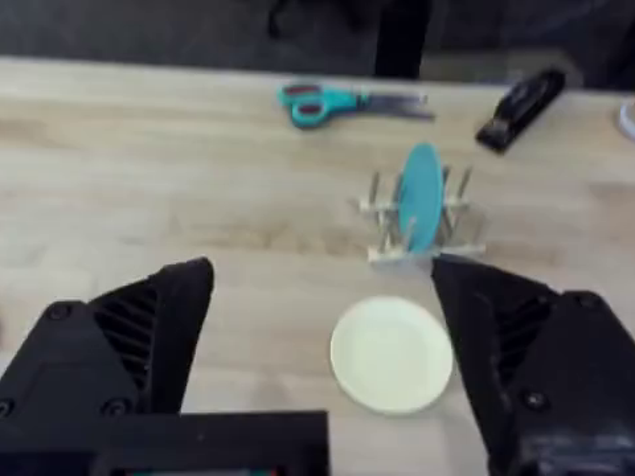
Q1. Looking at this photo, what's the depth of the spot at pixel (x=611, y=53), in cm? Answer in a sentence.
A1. The camera sees the spot at pixel (x=611, y=53) at a depth of 209.8 cm.

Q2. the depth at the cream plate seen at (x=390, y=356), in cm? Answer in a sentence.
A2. The depth of the cream plate seen at (x=390, y=356) is 45.6 cm.

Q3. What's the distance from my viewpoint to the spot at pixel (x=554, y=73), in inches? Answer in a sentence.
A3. From the viewpoint of this photo, the spot at pixel (x=554, y=73) is 26.0 in away.

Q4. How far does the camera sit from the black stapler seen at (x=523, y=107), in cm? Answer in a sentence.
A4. From where the picture was taken, the black stapler seen at (x=523, y=107) is about 59.7 cm away.

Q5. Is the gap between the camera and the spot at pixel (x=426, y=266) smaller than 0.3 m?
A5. no

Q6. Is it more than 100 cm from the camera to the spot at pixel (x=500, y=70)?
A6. yes

